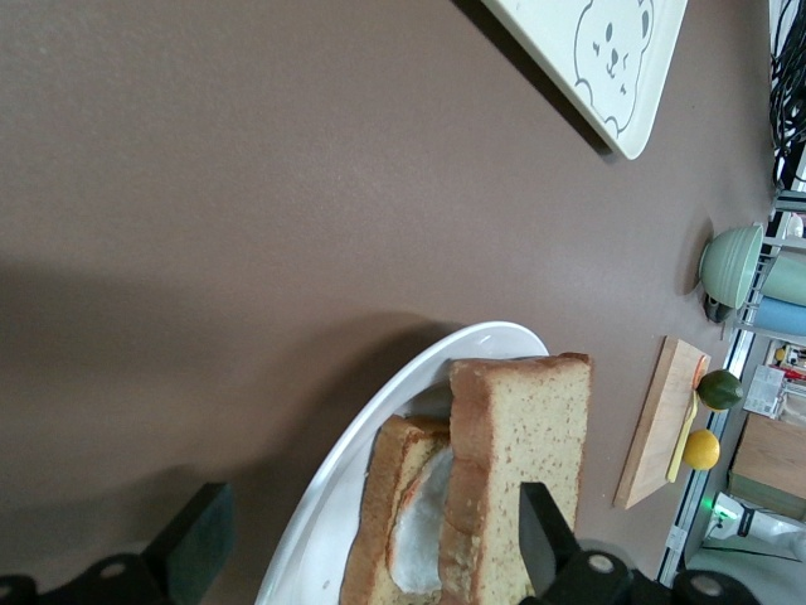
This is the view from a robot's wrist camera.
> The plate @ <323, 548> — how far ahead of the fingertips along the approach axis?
43 mm forward.
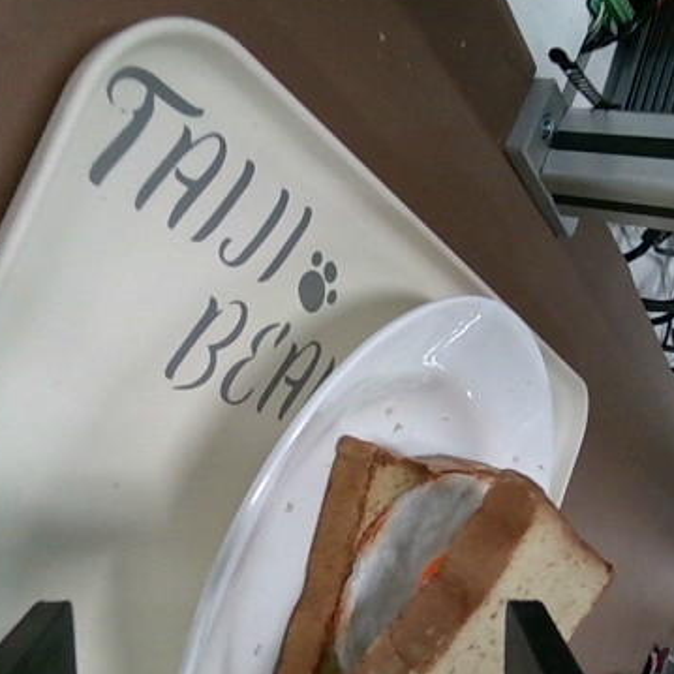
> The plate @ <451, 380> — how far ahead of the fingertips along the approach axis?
141 mm forward.
